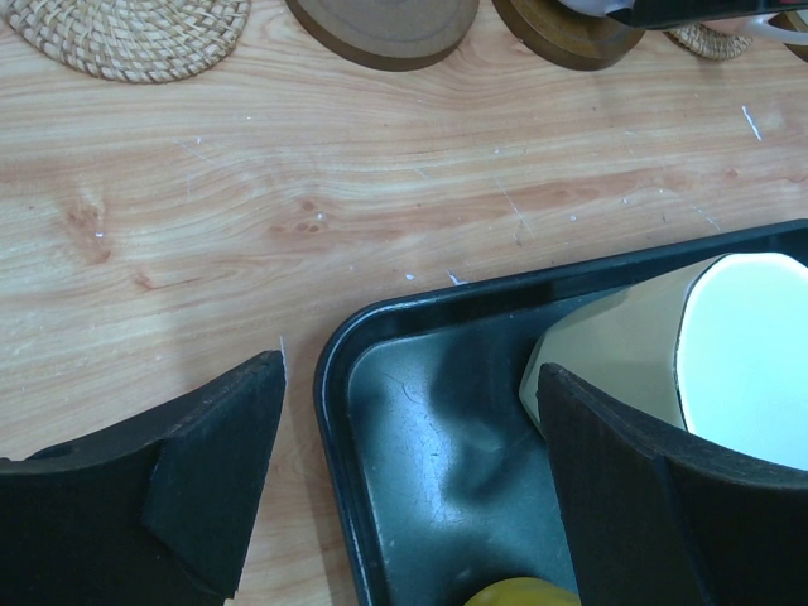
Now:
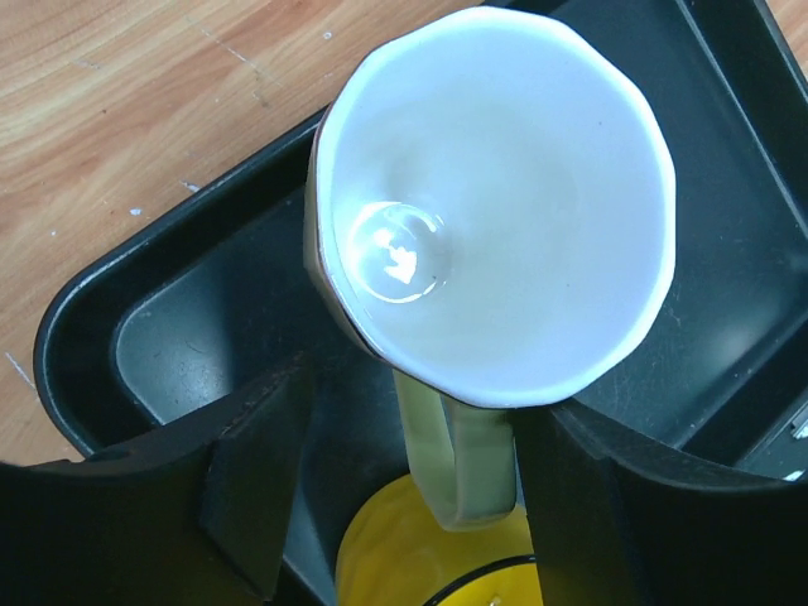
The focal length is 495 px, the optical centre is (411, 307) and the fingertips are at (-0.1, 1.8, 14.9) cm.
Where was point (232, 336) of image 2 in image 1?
[435, 396]
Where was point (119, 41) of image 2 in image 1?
[446, 168]
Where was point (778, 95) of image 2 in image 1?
out of view
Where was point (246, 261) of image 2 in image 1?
[467, 346]
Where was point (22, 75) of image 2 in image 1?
[381, 164]
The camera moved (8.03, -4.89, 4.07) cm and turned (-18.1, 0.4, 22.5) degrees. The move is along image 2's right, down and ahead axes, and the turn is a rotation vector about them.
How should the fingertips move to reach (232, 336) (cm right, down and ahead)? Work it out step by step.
Same point in image 1: (435, 396)
Lens distortion: small
With the camera's turn undone = (435, 396) rotated by (18.1, -0.4, -22.5) degrees = (433, 227)
Parallax in x = 433 − 232 = 201 px
Pixels from centre = 433 − 411 = 22 px
Depth = (focal length × move right − pixels from centre × move ahead) / parallax = (495 × 8.03 − 22 × 4.07) / 201 = (3974.85 − 89.54) / 201 = 3885.31 / 201 = 19.3 cm
Right of the camera = (x − centre x) × depth / focal length = (232 − 411) × 19.3 / 495 = -7.0 cm
Down from the camera = (y − centre y) × depth / focal length = (336 − 307) × 19.3 / 495 = 1.1 cm
From the fingertips = (right, down, depth) − fingertips = (-7.0, 1.1, 19.3) − (-0.1, 1.8, 14.9) = (-6.9, -0.7, 4.4) cm
Would closing now pinch that exact spot? no
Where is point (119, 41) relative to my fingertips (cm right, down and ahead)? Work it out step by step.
Same point in image 1: (446, 168)
Lens distortion: small
With the camera's turn undone = (446, 168) rotated by (18.1, -0.4, -22.5) degrees = (349, -23)
Parallax in x = 349 − 119 = 230 px
Pixels from centre = 349 − 411 = -62 px
Depth = (focal length × move right − pixels from centre × move ahead) / parallax = (495 × 8.03 − (-62) × 4.07) / 230 = (3974.85 − (-252.34)) / 230 = 4227.19 / 230 = 18.4 cm
Right of the camera ≈ -11.1 cm
Down from the camera ≈ -10.1 cm
From the fingertips = (right, down, depth) − fingertips = (-11.1, -10.1, 18.4) − (-0.1, 1.8, 14.9) = (-11.0, -11.9, 3.5) cm
Would closing now pinch that exact spot? no
